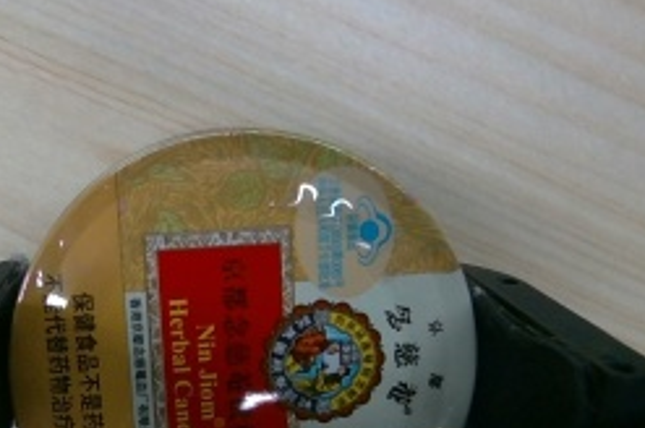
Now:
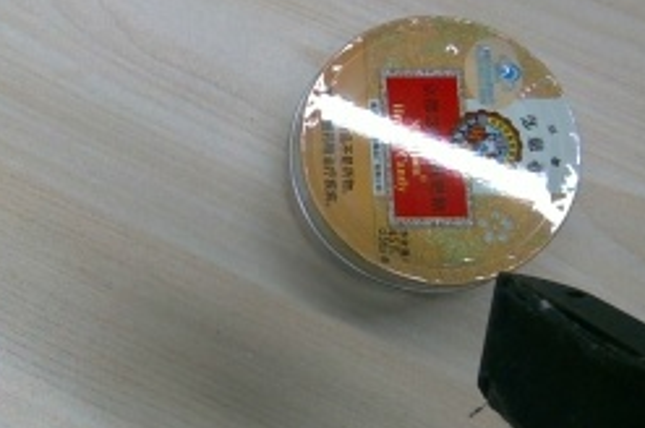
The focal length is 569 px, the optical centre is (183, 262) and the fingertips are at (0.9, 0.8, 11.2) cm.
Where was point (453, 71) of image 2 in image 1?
[274, 233]
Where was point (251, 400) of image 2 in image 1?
out of view
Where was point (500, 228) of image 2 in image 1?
out of view
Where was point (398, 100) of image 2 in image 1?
[177, 292]
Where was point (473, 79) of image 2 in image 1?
[309, 246]
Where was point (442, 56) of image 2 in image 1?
[256, 205]
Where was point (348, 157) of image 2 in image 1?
[94, 397]
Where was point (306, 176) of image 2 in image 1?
out of view
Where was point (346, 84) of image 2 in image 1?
[83, 271]
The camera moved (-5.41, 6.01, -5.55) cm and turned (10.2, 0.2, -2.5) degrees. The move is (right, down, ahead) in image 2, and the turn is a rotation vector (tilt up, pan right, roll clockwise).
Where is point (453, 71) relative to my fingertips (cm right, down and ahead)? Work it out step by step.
Match in image 1: (274, 233)
Lens distortion: small
With the camera's turn undone = (274, 233) rotated by (-10.2, -0.2, 2.5) degrees = (272, 339)
Disparity in y = 339 - 71 = 268 px
Pixels from centre = 339 - 262 = 77 px
Depth = (focal length · move down - pixels from centre · move ahead) / disparity = (569 · 6.01 - 77 · (-5.55)) / 268 = (3419.69 - (-427.35)) / 268 = 3847.04 / 268 = 14.4 cm
Right of the camera = (x - centre x) · depth / focal length = (453 - 183) · 14.4 / 569 = 6.8 cm
Down from the camera = (y - centre y) · depth / focal length = (71 - 262) · 14.4 / 569 = -4.8 cm
Offset = (right, down, depth) - fingertips = (6.8, -4.8, 14.4) - (0.9, 0.8, 11.2) = (5.9, -5.6, 3.2) cm
Between the fingers? no
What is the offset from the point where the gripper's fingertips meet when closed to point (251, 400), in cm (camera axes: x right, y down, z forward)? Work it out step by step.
Match in image 1: out of view, so can't triangulate
Estimated depth ≈ 15.7 cm
Right of the camera = (x - centre x) · depth / focal length = (251 - 183) · 15.7 / 569 = 1.9 cm
Down from the camera = (y - centre y) · depth / focal length = (400 - 262) · 15.7 / 569 = 3.8 cm
Offset = (right, down, depth) - fingertips = (1.9, 3.8, 15.7) - (0.9, 0.8, 11.2) = (1.0, 3.0, 4.5) cm
Between the fingers? no
